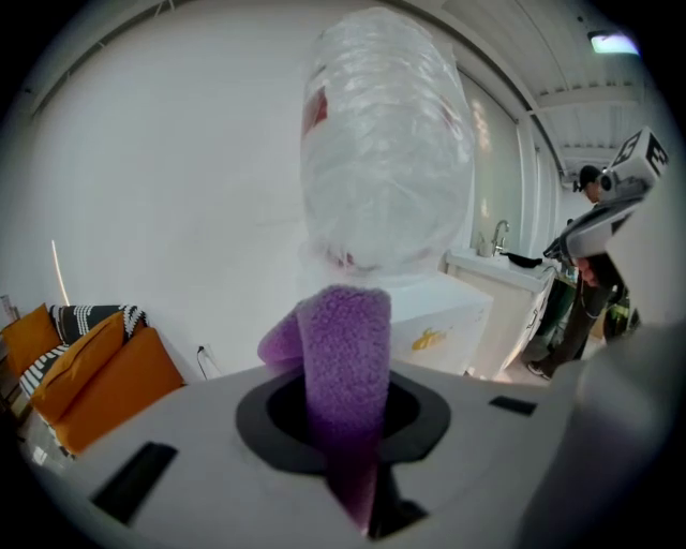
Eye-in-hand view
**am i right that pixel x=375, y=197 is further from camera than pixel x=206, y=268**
No.

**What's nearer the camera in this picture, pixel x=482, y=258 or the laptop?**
This photo doesn't show any laptop.

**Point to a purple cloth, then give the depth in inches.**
x=343, y=354, 2.2 inches

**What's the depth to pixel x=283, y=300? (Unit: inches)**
25.8 inches.

